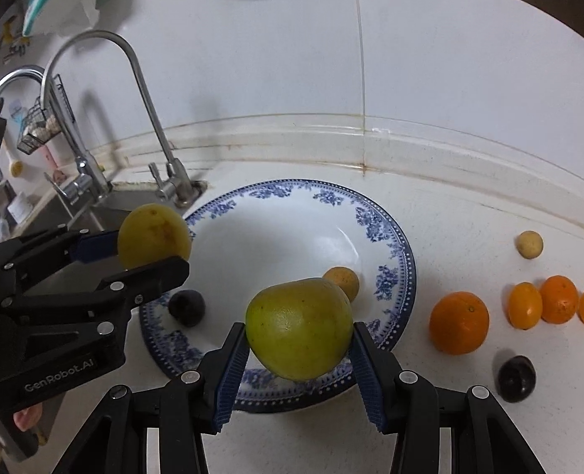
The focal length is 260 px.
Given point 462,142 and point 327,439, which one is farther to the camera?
point 462,142

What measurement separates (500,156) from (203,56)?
0.38 m

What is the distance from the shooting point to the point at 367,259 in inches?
7.29

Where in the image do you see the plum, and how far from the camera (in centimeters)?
[186,308], 16.0 centimeters

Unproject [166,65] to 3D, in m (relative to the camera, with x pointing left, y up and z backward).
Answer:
(0.184, 0.256, -0.281)

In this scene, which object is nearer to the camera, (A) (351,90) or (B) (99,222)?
(A) (351,90)

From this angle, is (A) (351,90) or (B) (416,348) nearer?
(B) (416,348)

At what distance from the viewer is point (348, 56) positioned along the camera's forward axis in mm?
215

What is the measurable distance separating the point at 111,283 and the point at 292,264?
131 millimetres

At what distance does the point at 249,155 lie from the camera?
0.34 meters

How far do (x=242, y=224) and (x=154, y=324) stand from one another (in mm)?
120

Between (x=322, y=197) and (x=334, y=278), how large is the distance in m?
0.11

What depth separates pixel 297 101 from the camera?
0.902 feet

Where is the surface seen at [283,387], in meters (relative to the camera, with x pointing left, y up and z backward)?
(0.005, -0.082, -0.123)

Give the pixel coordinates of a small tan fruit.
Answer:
(340, 281)

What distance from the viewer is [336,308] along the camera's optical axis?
0.312 ft

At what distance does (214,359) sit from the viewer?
0.08 metres

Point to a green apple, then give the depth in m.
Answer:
(299, 328), 0.090 m

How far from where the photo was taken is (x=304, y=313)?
0.300 feet

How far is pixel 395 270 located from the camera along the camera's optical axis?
0.17 metres
